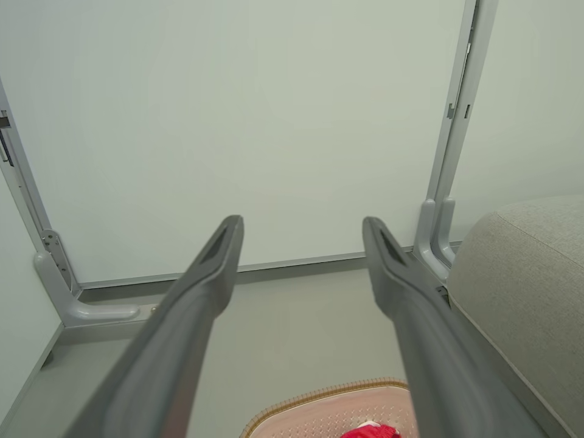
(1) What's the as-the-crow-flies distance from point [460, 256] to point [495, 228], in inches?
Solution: approx. 4.1 inches
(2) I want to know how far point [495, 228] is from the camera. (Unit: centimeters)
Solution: approx. 56.9 centimeters
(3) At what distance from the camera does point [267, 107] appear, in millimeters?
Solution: approx. 649 millimeters
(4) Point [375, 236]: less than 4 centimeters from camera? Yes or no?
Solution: no
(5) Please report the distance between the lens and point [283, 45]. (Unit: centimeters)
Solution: approx. 59.7 centimeters
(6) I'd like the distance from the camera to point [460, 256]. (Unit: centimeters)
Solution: approx. 64.9 centimeters
